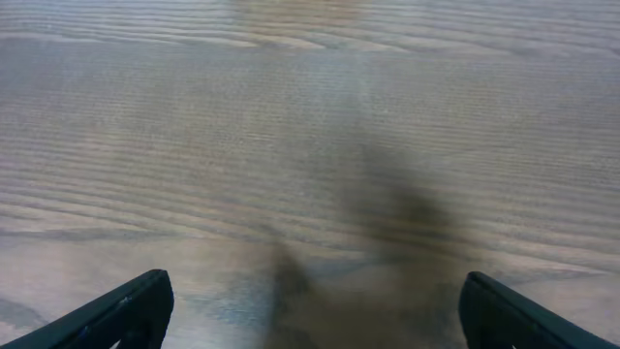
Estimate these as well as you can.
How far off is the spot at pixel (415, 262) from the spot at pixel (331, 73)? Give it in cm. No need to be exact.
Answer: 16
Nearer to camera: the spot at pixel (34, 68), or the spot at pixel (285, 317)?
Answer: spot at pixel (285, 317)
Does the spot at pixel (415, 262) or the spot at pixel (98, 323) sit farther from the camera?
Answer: spot at pixel (415, 262)
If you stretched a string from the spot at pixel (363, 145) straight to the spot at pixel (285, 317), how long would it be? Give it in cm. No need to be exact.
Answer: 12
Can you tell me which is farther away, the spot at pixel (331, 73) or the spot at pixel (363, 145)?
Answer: spot at pixel (331, 73)
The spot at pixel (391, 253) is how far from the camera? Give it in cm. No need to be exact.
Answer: 18
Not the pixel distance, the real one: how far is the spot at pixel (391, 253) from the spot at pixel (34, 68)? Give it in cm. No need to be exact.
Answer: 35
